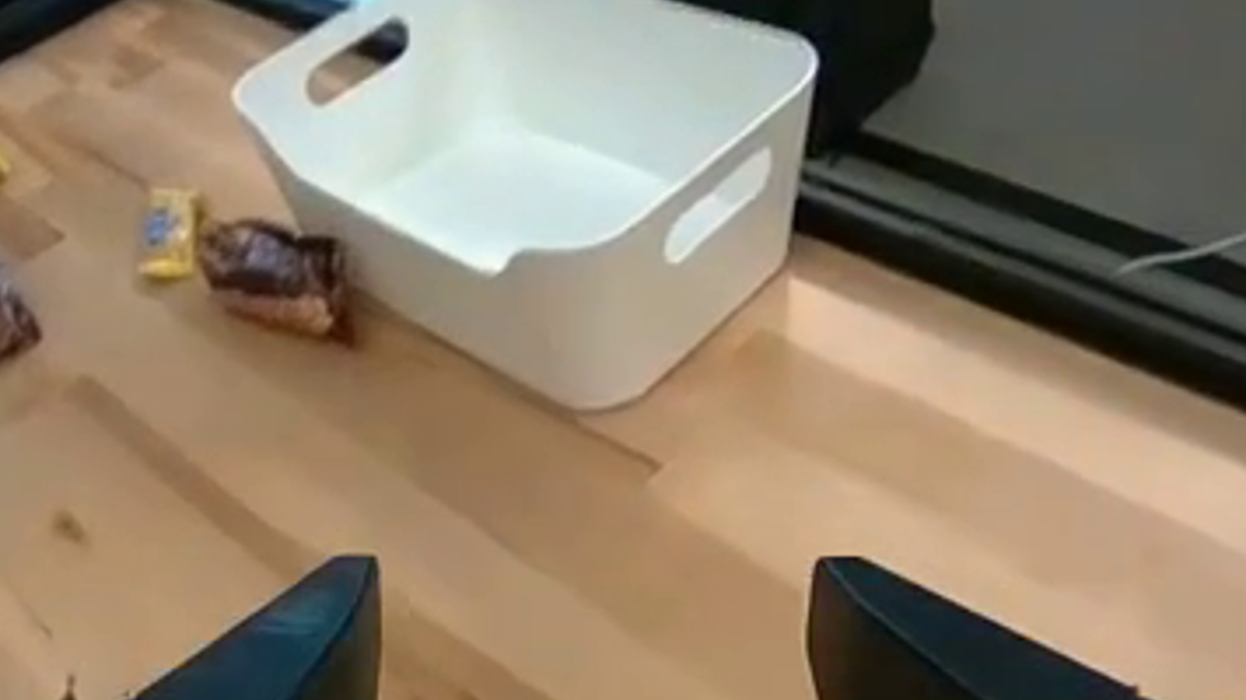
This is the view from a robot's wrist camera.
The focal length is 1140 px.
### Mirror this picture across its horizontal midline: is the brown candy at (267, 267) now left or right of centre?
Left

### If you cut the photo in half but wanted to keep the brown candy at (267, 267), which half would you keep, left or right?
Left

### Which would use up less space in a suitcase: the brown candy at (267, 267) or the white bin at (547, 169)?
The brown candy

